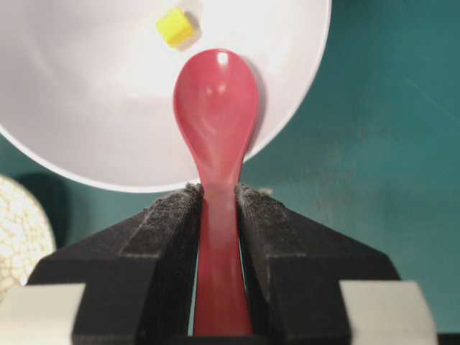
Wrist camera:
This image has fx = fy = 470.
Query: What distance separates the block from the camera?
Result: 23.2 centimetres
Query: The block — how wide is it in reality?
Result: 1.5 centimetres
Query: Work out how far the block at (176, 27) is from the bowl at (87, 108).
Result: 6.0 centimetres
